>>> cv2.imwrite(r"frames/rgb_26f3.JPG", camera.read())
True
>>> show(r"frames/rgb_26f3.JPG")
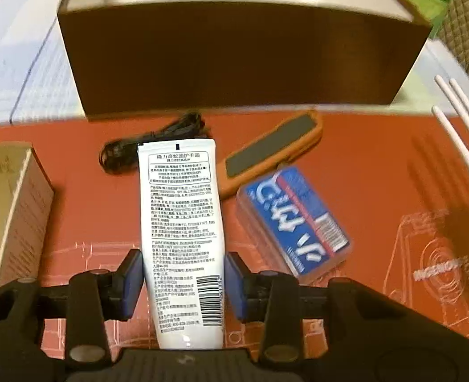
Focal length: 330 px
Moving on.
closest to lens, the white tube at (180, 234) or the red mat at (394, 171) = the white tube
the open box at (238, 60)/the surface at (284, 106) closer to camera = the open box at (238, 60)
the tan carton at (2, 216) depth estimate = 16.8 centimetres
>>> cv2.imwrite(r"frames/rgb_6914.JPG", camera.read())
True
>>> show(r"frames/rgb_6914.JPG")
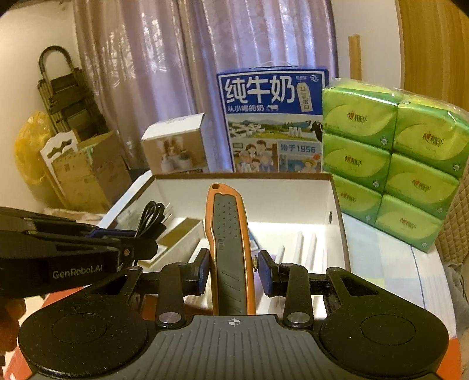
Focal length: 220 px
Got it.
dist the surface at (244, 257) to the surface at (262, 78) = 36.6 centimetres
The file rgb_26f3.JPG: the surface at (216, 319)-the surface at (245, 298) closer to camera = the surface at (245, 298)
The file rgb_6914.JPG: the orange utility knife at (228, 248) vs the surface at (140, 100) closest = the orange utility knife at (228, 248)
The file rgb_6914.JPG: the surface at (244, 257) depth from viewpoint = 13.6 centimetres
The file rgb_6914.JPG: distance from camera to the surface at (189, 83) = 122.7 centimetres
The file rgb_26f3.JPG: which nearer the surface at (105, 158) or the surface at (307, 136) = the surface at (105, 158)
